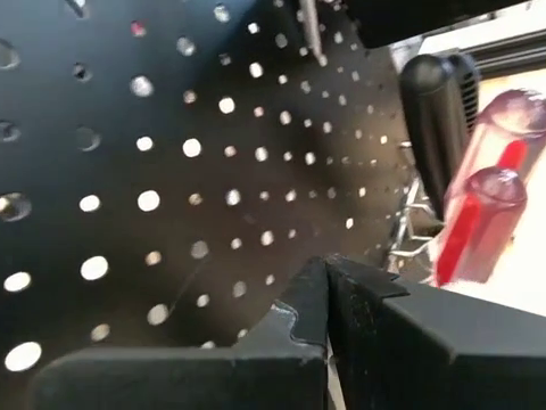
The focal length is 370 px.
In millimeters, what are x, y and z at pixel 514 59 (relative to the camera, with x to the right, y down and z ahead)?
(325, -195, 472)

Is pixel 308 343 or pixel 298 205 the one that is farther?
pixel 298 205

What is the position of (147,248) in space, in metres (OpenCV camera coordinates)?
(-0.046, 0.016, 0.138)

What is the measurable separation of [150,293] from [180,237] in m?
0.02

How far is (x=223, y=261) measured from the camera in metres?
0.16

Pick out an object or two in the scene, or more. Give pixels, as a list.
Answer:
- black handle (439, 108)

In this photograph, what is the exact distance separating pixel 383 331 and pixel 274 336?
0.059ft

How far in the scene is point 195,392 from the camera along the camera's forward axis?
0.118 feet

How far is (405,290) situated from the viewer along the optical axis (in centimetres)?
6.7

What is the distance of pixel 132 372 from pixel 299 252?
0.16m

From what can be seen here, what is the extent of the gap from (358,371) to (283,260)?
0.382ft

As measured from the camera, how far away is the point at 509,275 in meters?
0.29

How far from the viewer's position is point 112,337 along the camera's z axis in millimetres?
126

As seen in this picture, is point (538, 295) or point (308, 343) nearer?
point (308, 343)

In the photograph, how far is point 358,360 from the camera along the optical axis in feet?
0.23

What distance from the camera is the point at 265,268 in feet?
0.58

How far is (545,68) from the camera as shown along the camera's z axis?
0.44 meters

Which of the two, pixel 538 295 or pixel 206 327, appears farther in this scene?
pixel 538 295
